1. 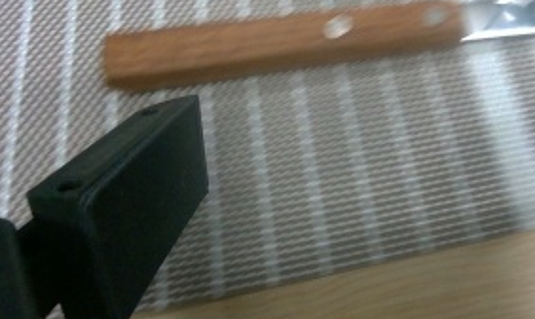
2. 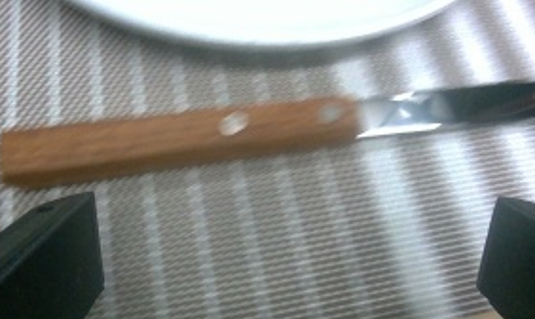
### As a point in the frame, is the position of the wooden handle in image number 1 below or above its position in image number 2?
Above.

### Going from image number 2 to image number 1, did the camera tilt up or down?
Down.

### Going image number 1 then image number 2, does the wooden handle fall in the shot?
Yes.

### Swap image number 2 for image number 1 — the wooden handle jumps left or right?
Right.

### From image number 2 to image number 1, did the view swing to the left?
Yes.

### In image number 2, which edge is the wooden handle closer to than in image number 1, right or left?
Left.

